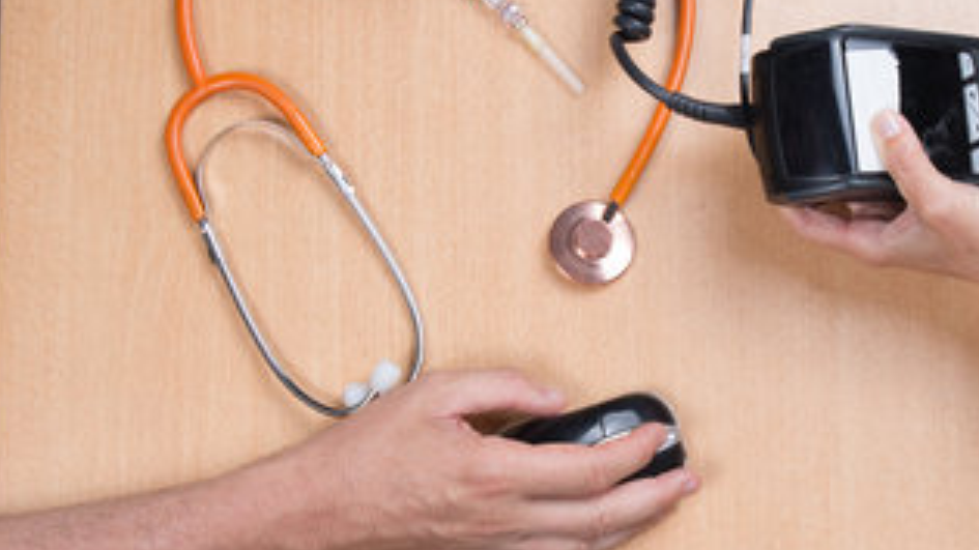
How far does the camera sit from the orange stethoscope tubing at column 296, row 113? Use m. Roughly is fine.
Close to 0.87 m.

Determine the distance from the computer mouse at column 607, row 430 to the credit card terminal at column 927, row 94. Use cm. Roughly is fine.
~23 cm

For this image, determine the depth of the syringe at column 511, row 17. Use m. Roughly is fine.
The camera is 0.88 m from the syringe at column 511, row 17.

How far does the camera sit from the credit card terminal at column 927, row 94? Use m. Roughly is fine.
Its depth is about 0.82 m.

